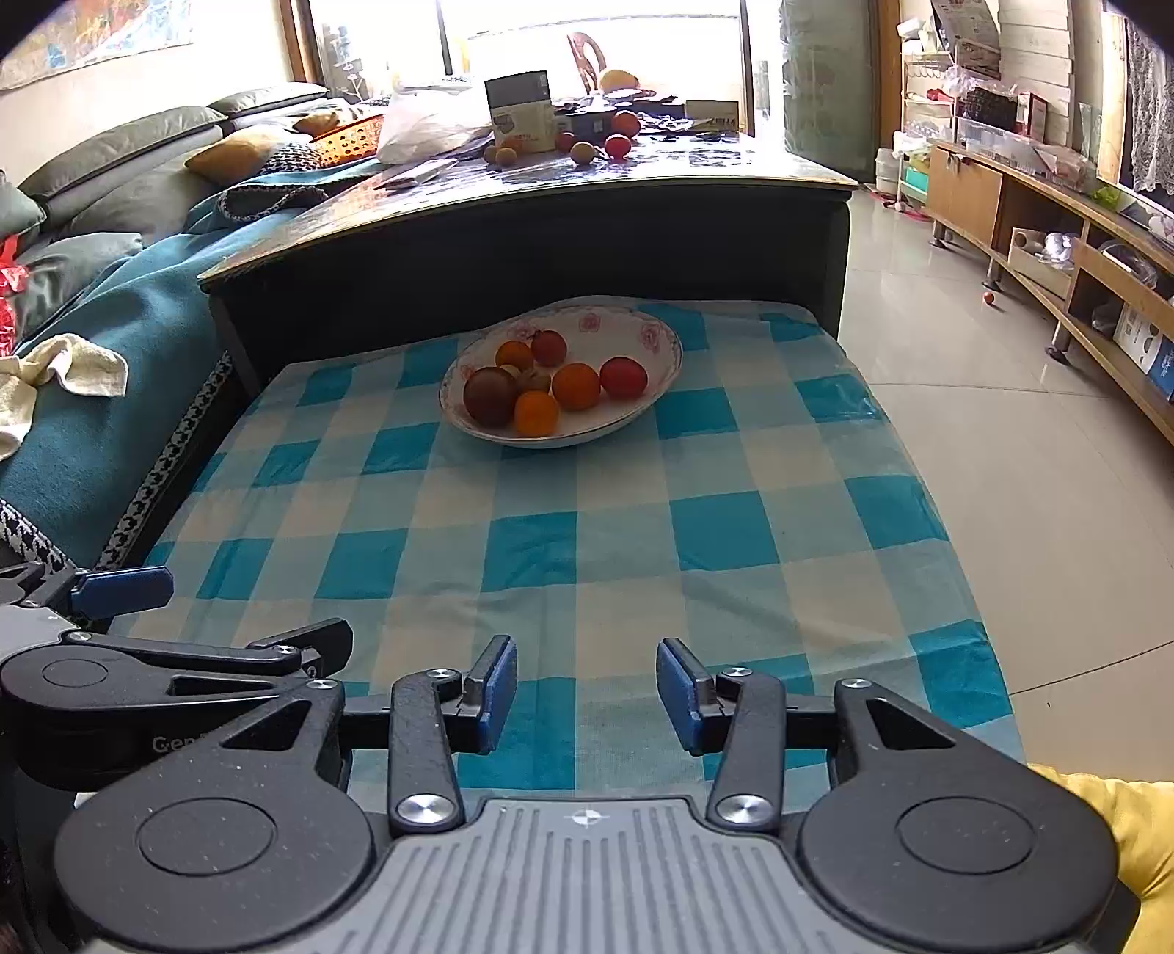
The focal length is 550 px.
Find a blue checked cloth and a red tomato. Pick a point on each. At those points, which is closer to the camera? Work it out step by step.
Blue checked cloth: at (760, 521), depth ≈ 29.4 cm
Red tomato: at (621, 376), depth ≈ 36.3 cm
Comparison: 29.4 < 36.3
Closer to the camera: blue checked cloth
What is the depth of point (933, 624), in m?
0.23
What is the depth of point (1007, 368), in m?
0.85
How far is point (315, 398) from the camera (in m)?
0.46
